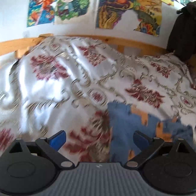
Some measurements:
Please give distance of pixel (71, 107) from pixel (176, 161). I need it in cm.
26.1 centimeters
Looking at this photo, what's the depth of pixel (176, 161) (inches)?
2.0 inches
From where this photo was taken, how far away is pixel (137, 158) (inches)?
2.4 inches
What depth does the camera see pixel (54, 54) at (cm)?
43.1 centimeters
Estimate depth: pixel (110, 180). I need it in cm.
4.5 centimeters
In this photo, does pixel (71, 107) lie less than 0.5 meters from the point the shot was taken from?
yes
